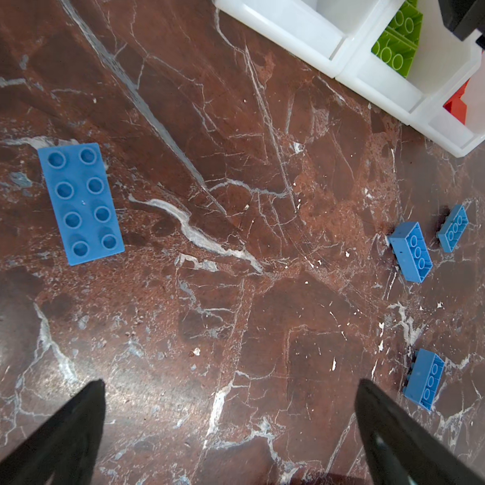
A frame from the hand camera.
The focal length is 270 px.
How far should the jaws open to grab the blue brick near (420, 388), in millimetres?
Somewhere near 43mm.
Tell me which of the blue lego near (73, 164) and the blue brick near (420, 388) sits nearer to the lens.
Going with the blue lego.
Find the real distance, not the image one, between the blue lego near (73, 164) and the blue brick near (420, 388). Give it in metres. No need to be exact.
Looks like 0.44m.
